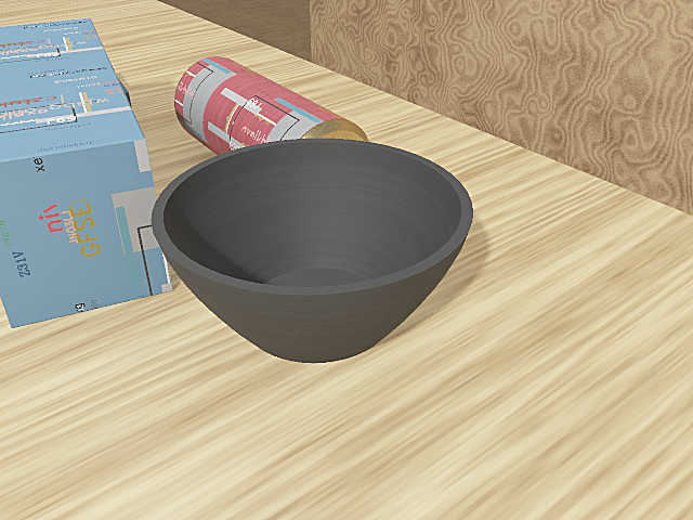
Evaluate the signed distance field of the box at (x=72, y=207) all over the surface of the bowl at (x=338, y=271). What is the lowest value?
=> 0.6 centimetres
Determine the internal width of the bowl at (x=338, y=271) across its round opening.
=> 11.1 centimetres
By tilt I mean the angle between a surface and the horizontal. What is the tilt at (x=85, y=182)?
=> 90°
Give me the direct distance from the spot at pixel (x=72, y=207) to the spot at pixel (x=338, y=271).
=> 11.4 centimetres
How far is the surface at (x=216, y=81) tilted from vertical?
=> 61°
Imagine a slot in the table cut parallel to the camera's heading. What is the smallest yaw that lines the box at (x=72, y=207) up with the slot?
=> 23°
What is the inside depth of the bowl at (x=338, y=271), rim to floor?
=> 5.0 centimetres
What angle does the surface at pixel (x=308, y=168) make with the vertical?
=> 21°
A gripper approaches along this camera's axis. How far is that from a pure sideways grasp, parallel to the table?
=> 33°
